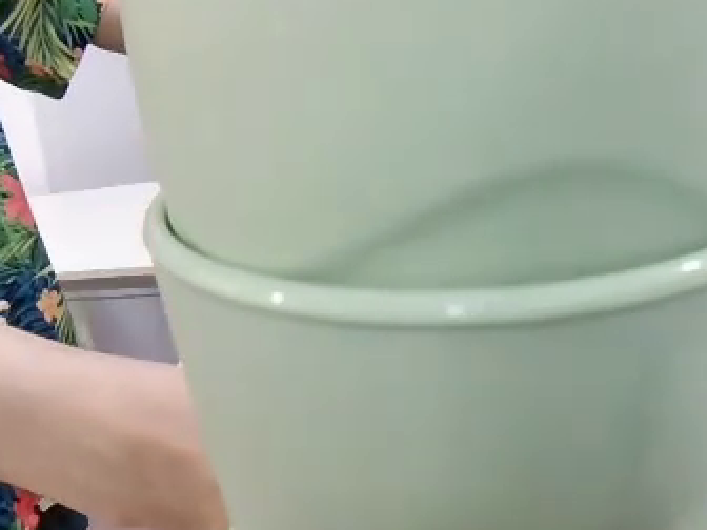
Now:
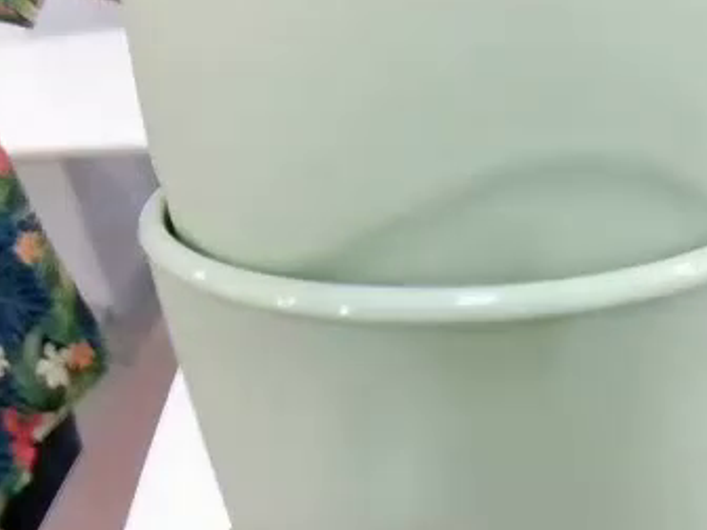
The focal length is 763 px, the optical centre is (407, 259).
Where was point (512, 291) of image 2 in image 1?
moved
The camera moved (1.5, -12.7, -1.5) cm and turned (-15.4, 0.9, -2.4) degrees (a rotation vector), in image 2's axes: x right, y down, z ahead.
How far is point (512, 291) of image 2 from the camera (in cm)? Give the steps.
In image 1: it moved, so can't triangulate
Estimated depth ~ 6.2 cm
